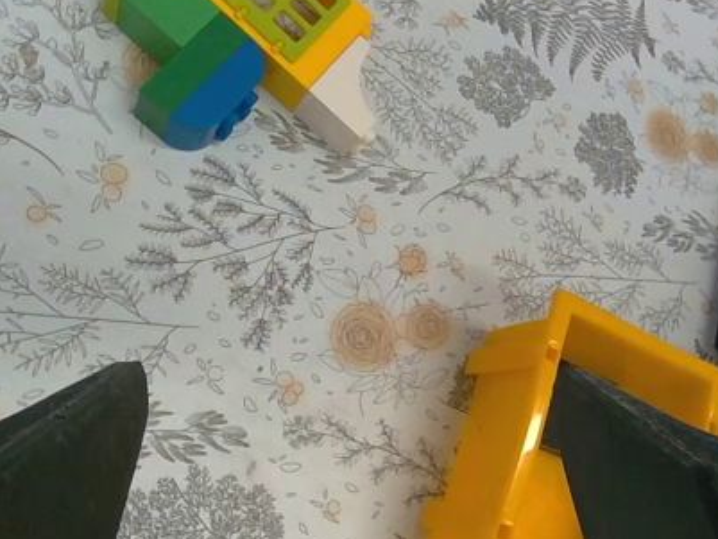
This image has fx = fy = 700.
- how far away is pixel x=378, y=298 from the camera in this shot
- 15.7 inches.
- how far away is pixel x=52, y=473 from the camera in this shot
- 4.1 inches.
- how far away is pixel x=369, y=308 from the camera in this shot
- 15.6 inches.
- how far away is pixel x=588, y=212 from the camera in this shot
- 18.6 inches.
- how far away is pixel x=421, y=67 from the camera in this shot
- 17.5 inches.
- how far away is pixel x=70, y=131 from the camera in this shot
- 14.0 inches.
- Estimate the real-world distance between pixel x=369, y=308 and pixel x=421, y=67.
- 6.3 inches.
